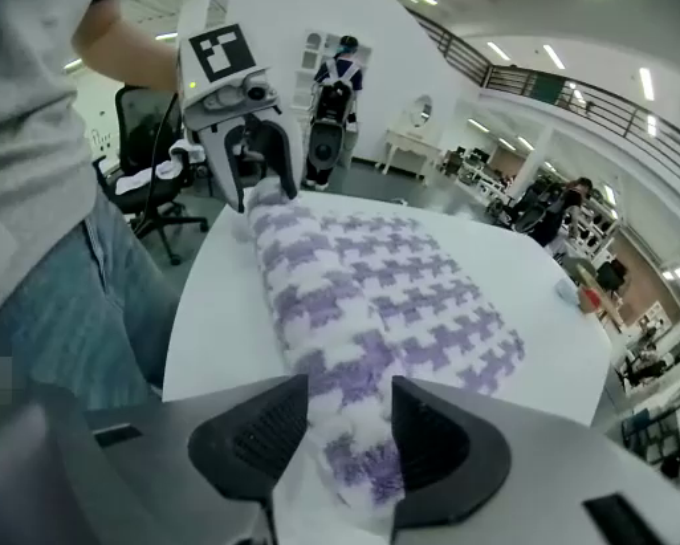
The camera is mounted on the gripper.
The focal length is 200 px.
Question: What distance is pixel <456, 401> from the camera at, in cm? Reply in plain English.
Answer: Approximately 6.8 cm.

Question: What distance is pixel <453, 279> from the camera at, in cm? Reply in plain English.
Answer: Approximately 28.5 cm.

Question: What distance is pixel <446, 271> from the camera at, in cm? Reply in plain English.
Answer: Approximately 29.5 cm.

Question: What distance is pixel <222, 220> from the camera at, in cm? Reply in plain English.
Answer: Approximately 27.8 cm.

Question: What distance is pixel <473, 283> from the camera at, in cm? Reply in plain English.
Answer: Approximately 28.9 cm.

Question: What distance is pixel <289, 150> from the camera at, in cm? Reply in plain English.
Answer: Approximately 21.0 cm.

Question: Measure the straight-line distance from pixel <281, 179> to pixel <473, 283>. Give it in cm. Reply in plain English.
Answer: About 32.1 cm, straight-line.

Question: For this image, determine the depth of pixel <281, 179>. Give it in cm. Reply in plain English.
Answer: 23.0 cm or so.

